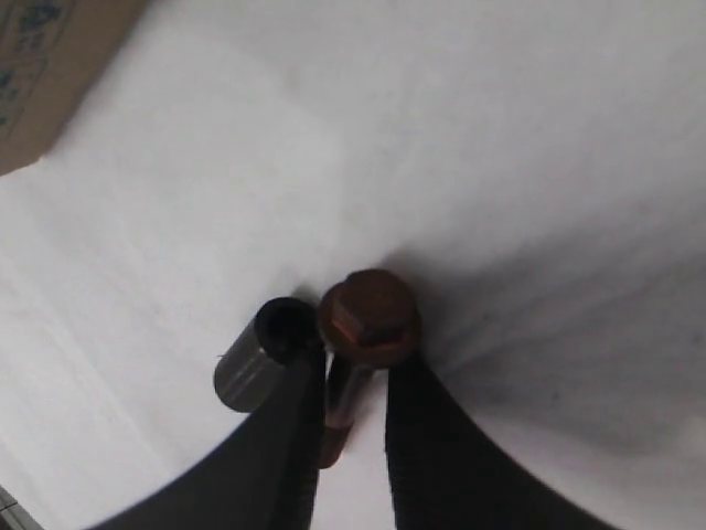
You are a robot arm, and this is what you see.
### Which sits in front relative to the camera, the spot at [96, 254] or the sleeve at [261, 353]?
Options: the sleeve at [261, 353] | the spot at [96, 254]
the sleeve at [261, 353]

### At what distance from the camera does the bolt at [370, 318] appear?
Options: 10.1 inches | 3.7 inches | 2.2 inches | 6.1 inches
3.7 inches

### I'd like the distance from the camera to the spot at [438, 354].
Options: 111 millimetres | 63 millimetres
111 millimetres

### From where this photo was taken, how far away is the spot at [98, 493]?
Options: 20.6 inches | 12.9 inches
12.9 inches

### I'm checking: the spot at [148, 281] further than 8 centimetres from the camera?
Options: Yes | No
Yes

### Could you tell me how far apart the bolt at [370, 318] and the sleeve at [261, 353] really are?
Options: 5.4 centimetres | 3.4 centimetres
3.4 centimetres

